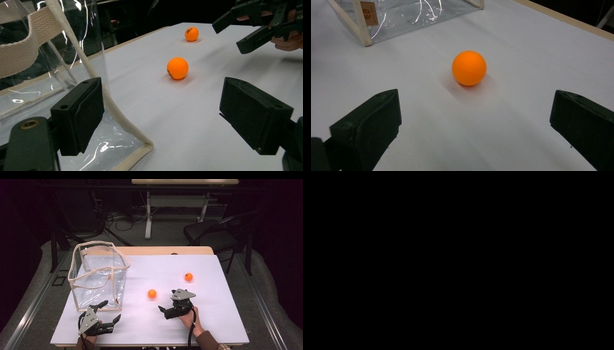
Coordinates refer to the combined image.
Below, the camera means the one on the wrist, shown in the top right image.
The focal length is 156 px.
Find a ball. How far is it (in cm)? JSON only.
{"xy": [470, 67], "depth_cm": 16.4}
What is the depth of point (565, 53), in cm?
25.0
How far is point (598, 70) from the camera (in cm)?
22.8
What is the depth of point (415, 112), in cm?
16.3
